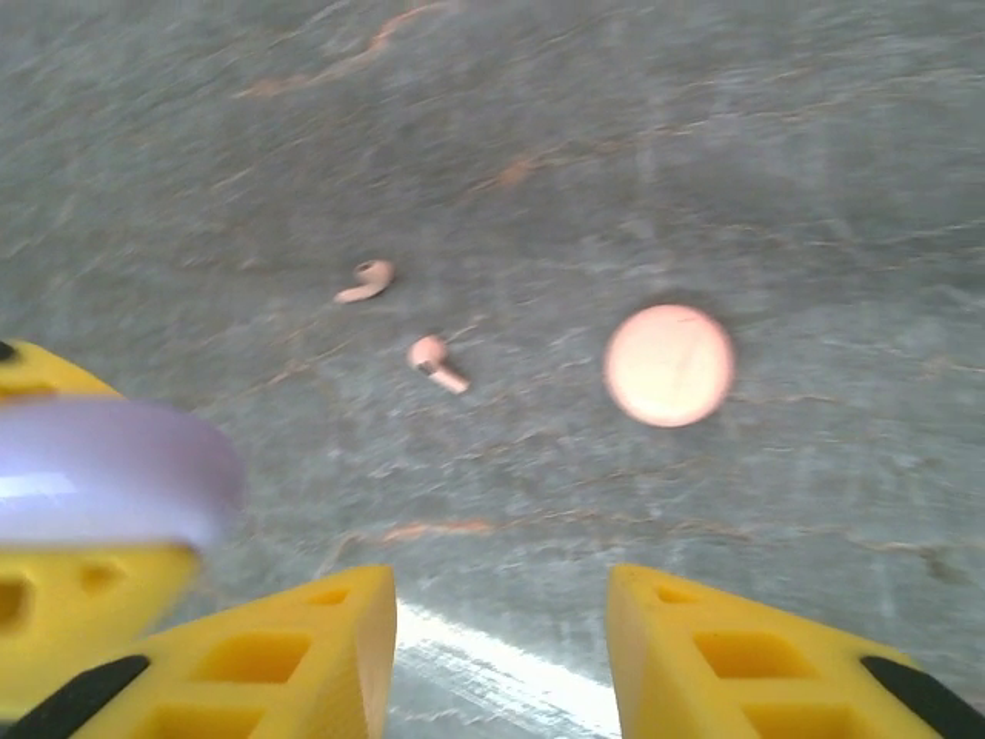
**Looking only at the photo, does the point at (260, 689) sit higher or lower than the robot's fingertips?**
lower

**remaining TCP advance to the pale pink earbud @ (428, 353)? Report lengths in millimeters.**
188 mm

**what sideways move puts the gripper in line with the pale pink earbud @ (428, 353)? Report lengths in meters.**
left: 0.033 m

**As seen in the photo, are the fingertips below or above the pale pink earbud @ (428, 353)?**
below

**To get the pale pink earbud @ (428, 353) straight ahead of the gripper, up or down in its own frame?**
down

